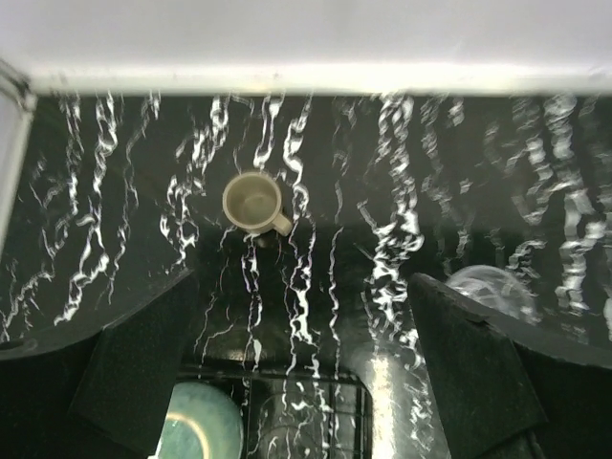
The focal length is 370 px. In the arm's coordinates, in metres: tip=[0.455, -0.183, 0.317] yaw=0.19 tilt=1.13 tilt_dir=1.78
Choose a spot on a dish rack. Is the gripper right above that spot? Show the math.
Dish rack: at (302, 416)
Spot straight below the gripper: (314, 314)
Gap right in the image ≈ -0.013 m
Gap up in the image ≈ -0.111 m
Image right, in the arm's axes = (cos(yaw), sin(yaw)) = (cos(0.19), sin(0.19)) = (0.982, 0.189)
Image up, in the arm's axes = (-sin(yaw), cos(yaw)) = (-0.189, 0.982)
Move = gap right * image right + gap up * image up = -0.013 * (0.982, 0.189) + (-0.111) * (-0.189, 0.982) = (0.008, -0.111) m
Target = tip + move = (0.455, -0.183) + (0.008, -0.111) = (0.463, -0.294) m
Length of the move = sqrt(0.008^2 + (-0.111)^2) = 0.111 m
Lined up (within 0.02 m)? 0.111 >= 0.02, so no
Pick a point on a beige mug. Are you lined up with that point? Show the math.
Beige mug: at (251, 195)
Spot straight below the gripper: (314, 314)
Gap right in the image ≈ -0.077 m
Gap up in the image ≈ 0.143 m
Image right, in the arm's axes = (cos(yaw), sin(yaw)) = (cos(0.19), sin(0.19)) = (0.982, 0.189)
Image up, in the arm's axes = (-sin(yaw), cos(yaw)) = (-0.189, 0.982)
Move = gap right * image right + gap up * image up = -0.077 * (0.982, 0.189) + 0.143 * (-0.189, 0.982) = (-0.103, 0.126) m
Target = tip + move = (0.455, -0.183) + (-0.103, 0.126) = (0.352, -0.057) m
Length of the move = sqrt((-0.103)^2 + 0.126^2) = 0.163 m
Lined up (within 0.02 m)? 0.163 >= 0.02, so no
